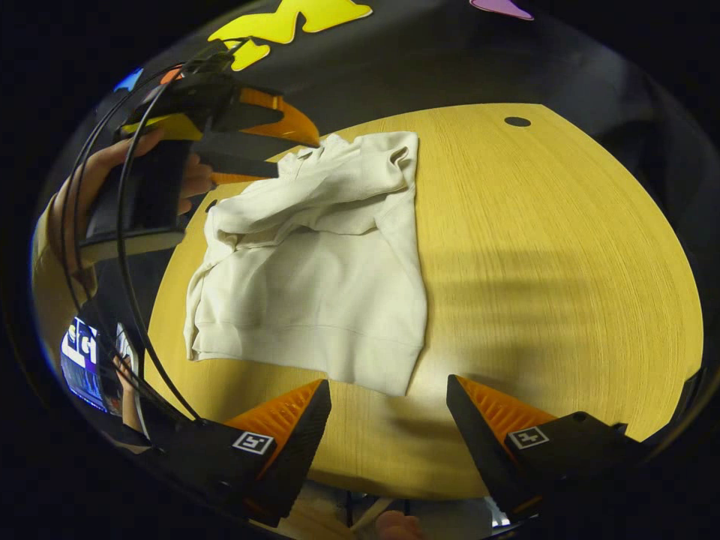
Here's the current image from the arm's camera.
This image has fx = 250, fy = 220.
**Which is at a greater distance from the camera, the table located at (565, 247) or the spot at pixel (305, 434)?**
table located at (565, 247)

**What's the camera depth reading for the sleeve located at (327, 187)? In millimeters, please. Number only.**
305

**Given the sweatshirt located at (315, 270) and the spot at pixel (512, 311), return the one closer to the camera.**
spot at pixel (512, 311)

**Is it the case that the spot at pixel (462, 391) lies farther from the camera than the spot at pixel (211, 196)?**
nope

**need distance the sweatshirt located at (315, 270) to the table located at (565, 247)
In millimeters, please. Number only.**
277

